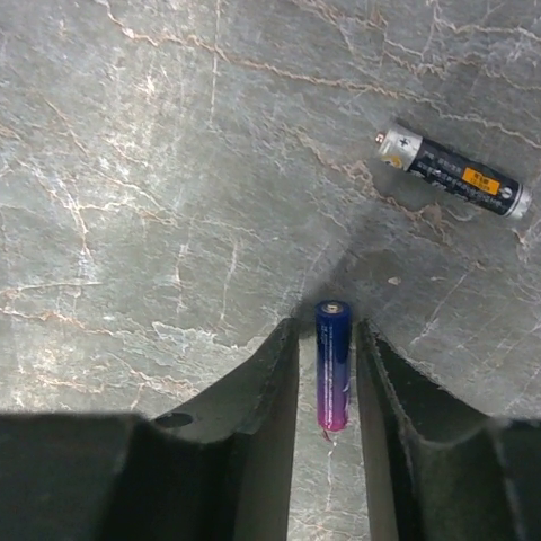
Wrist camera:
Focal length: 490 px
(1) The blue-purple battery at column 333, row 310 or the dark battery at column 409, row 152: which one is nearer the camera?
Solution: the dark battery
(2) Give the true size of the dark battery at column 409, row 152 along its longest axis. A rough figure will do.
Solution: ~4cm
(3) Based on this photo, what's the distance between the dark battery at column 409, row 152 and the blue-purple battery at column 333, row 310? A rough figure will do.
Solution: ~5cm
